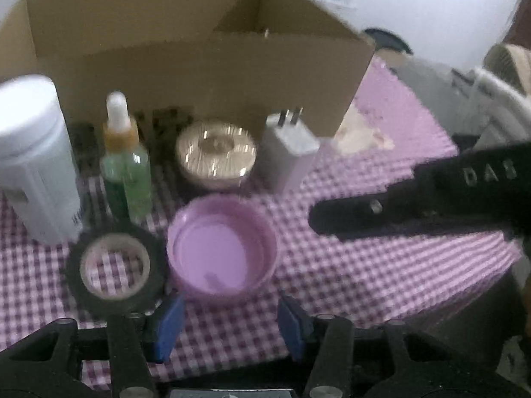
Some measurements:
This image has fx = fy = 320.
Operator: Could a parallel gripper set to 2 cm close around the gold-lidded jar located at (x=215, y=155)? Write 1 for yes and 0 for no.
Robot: 0
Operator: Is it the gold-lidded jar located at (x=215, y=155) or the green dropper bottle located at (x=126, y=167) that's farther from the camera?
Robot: gold-lidded jar
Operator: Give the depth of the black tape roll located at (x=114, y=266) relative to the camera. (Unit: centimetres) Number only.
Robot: 19
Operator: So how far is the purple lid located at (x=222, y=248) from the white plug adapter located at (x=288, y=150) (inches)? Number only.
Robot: 3
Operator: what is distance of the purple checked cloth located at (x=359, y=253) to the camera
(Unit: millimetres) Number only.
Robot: 225
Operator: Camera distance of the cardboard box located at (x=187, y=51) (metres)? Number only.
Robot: 0.17
